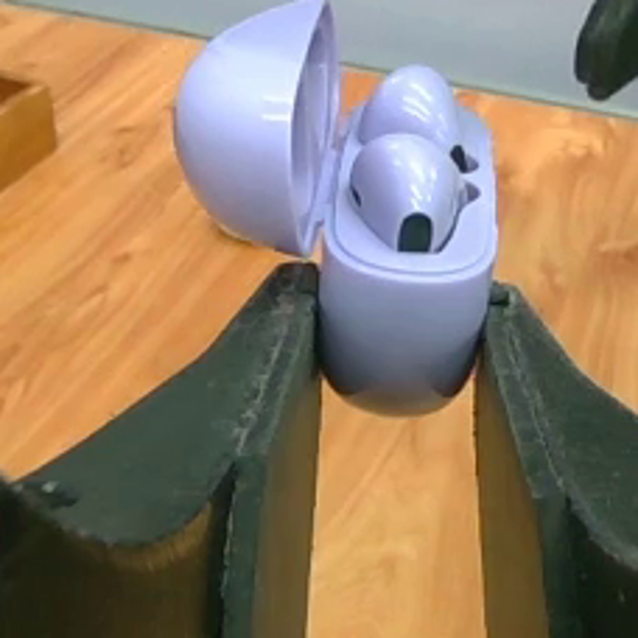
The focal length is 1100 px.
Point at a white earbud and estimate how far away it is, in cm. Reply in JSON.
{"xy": [415, 102], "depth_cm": 13.2}
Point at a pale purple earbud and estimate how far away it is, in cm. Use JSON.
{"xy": [401, 177], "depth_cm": 12.0}
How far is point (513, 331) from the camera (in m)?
0.118
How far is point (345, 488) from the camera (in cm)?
44.5
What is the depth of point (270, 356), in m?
0.108
